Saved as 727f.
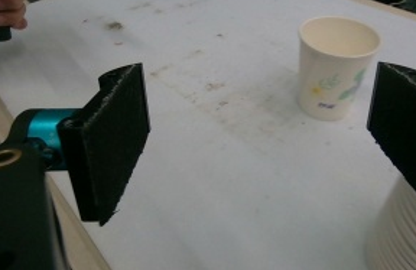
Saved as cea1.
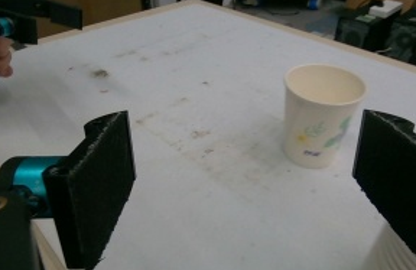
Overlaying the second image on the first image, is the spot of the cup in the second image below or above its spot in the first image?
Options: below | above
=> below
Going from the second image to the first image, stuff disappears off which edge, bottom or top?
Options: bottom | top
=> top
